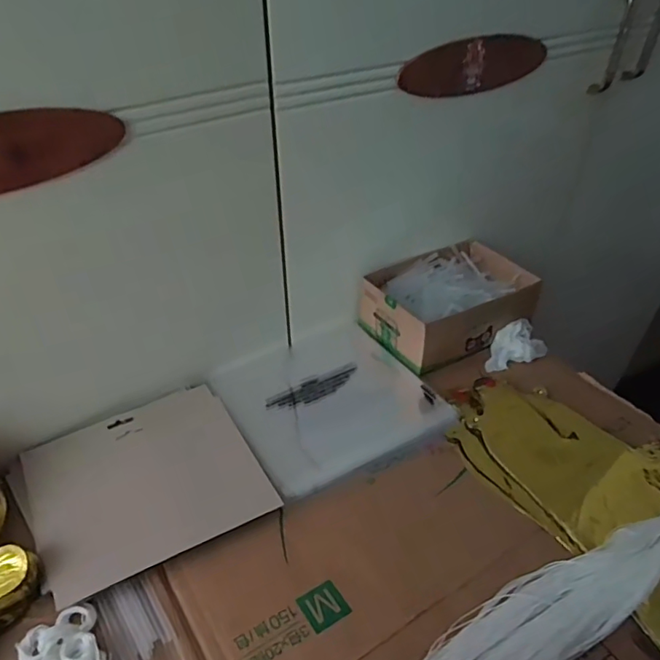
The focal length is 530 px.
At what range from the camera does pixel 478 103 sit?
706 millimetres

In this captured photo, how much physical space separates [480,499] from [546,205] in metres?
0.508

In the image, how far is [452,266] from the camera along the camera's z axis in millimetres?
688

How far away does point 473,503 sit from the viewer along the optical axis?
0.476 m

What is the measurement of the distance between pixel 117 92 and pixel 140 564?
0.587 m

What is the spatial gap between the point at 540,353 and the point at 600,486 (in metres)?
0.200

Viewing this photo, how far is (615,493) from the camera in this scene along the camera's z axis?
48.0cm

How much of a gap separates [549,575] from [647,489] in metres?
0.152

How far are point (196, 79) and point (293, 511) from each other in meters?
0.575

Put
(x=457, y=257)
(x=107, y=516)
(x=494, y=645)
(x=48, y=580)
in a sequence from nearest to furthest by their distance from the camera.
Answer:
(x=494, y=645), (x=48, y=580), (x=107, y=516), (x=457, y=257)

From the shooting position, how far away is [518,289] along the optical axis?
666 mm

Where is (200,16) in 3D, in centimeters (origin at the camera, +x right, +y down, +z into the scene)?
(-16.1, -38.2, 73.2)

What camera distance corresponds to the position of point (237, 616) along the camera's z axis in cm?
39.0

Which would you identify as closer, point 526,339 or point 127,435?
point 127,435

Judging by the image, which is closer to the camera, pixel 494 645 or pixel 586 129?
pixel 494 645

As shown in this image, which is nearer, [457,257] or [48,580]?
[48,580]

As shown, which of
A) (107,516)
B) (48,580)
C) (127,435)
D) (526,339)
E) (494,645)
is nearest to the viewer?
(494,645)

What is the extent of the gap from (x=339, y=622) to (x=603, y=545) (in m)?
0.238

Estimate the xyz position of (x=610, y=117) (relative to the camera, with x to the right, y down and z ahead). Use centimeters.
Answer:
(53.2, -38.9, 107.0)

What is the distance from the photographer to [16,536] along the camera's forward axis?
0.449 metres

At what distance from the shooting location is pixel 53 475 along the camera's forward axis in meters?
0.488

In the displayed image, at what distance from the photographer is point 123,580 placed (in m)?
0.412

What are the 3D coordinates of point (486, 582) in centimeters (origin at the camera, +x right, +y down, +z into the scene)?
(13.2, 21.3, 41.4)
